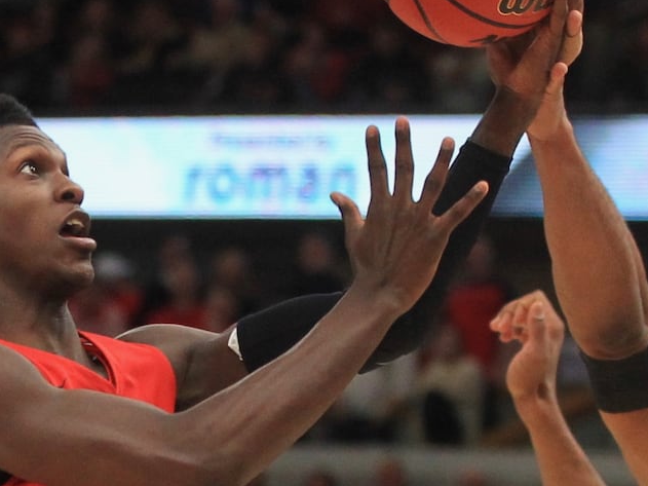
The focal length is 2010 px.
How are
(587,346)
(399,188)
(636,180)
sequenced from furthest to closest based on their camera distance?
(636,180)
(587,346)
(399,188)

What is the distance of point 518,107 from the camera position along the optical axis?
370 cm

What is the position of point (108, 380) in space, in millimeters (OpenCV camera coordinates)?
(-388, 248, 3610)

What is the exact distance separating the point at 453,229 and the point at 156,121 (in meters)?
12.7

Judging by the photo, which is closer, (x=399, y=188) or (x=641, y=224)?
(x=399, y=188)

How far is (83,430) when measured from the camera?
3.14 metres

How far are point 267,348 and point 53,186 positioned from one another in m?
0.55

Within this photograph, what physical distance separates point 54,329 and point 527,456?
10.9 m

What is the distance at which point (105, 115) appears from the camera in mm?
16053

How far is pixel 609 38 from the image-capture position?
52.1 feet

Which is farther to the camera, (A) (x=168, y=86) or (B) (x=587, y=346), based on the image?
(A) (x=168, y=86)

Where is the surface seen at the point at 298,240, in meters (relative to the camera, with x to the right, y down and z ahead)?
(-0.20, -0.02, 15.58)

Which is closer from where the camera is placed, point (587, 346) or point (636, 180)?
point (587, 346)

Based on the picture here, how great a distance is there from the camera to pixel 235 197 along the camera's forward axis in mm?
15637

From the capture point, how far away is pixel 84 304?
1522 centimetres

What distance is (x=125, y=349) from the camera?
12.4ft

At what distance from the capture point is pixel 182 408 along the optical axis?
3876mm

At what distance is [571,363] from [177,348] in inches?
434

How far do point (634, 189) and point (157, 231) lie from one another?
3.82 meters

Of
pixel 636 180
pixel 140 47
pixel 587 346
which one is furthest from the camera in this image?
pixel 140 47

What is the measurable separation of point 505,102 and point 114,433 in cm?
103

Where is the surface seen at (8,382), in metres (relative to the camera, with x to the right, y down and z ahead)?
(-0.51, 0.23, 3.22)

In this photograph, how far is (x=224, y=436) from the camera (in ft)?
10.1
